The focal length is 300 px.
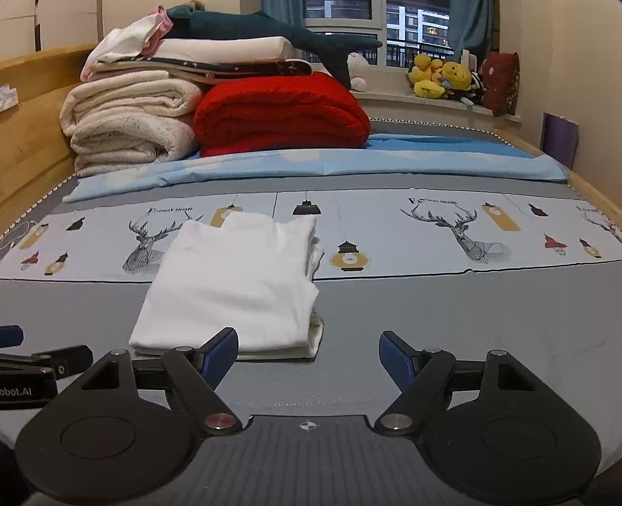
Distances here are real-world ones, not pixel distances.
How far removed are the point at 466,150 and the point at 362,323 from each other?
37.62 inches

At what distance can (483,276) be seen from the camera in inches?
17.16

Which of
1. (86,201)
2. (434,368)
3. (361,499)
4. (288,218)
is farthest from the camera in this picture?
(86,201)

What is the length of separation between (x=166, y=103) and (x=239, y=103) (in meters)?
0.285

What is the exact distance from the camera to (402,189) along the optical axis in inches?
27.89

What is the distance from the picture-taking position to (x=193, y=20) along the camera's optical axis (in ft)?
2.739

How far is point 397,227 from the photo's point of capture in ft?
1.848

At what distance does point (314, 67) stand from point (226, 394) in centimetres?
114.0

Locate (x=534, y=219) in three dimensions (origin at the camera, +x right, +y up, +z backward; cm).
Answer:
(56.4, 9.0, -59.8)

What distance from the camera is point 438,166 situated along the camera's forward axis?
0.809 m

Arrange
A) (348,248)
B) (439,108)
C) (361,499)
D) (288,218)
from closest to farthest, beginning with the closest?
1. (361,499)
2. (348,248)
3. (288,218)
4. (439,108)

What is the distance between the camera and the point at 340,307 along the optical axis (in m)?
0.397

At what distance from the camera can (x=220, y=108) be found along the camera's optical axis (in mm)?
835

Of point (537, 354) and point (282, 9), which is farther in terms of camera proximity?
point (282, 9)

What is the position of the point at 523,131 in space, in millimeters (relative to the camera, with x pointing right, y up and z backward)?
(1187, 690, -1258)

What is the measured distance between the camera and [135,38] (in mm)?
737

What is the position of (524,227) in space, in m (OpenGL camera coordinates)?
(0.496, 0.065, -0.566)

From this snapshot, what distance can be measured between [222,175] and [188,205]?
0.165m

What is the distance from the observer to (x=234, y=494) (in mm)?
36

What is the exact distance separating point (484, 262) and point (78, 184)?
128.9 centimetres

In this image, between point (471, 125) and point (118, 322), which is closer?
point (118, 322)

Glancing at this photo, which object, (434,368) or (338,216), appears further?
(338,216)

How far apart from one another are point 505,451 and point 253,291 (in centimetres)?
34.0
